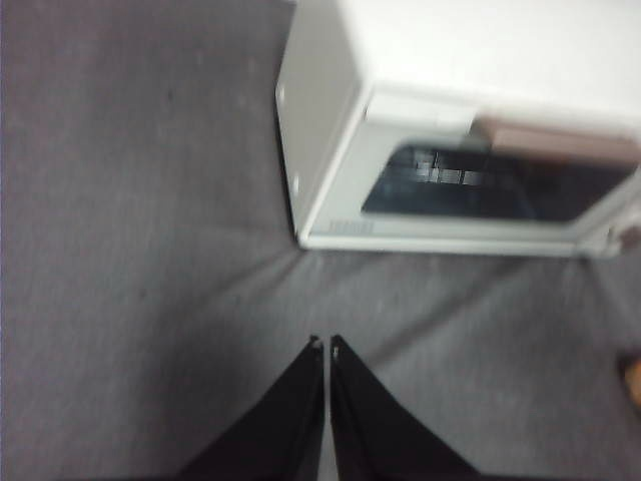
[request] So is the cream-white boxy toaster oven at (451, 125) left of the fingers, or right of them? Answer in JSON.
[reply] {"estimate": "right"}
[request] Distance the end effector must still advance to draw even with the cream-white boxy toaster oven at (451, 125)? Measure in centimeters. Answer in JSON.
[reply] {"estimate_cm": 20.1}
